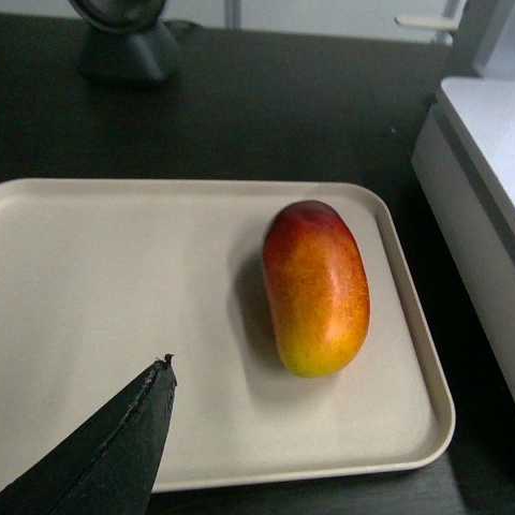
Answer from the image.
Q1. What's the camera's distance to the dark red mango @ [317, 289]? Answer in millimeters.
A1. Depth: 225 mm.

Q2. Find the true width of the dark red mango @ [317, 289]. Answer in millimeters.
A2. I'd put it at 56 mm.

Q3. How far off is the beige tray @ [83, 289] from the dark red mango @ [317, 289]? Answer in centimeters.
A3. Estimated: 15.7 cm.

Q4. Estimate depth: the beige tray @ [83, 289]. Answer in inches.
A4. Depth: 10.9 in.

